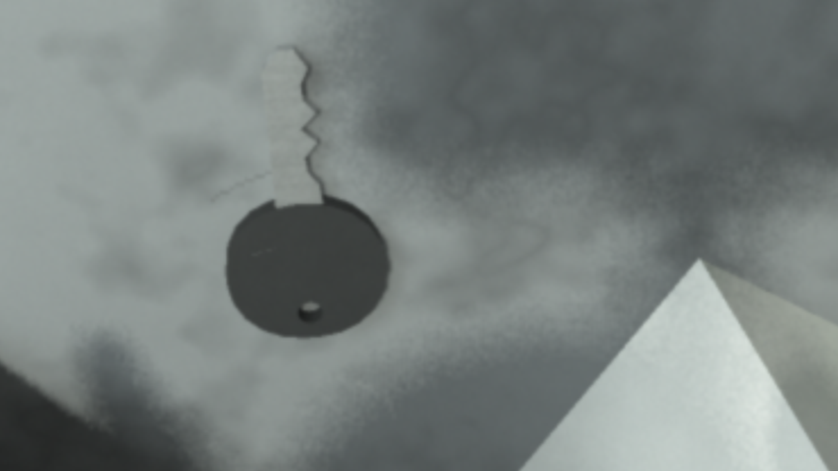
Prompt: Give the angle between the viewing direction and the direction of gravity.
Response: 34 deg

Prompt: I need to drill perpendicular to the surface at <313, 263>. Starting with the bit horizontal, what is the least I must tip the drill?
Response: 90 deg

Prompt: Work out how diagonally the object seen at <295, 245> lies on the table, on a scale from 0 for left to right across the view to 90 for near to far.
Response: 80 deg

